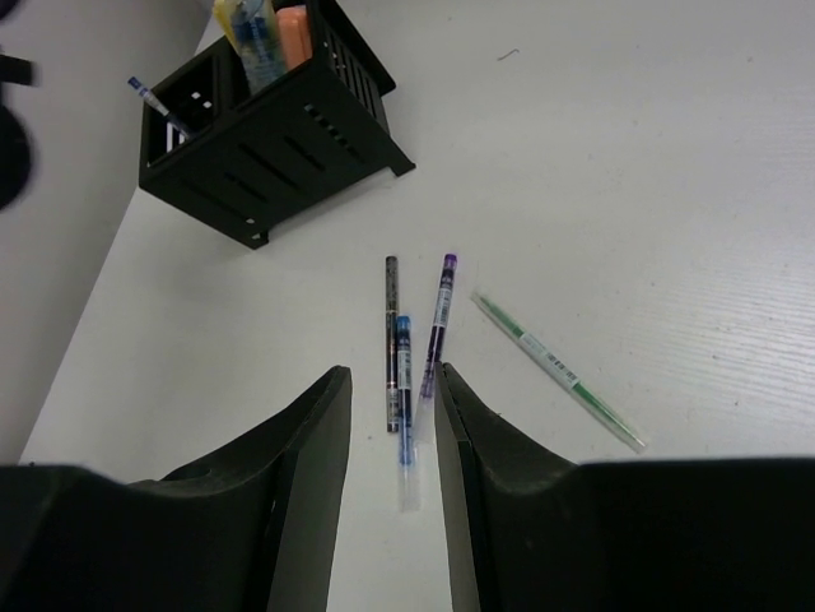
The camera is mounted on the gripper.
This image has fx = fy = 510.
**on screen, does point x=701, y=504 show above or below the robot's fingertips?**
below

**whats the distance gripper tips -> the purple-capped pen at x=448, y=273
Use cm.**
24.5

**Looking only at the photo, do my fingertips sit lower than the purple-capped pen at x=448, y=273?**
yes

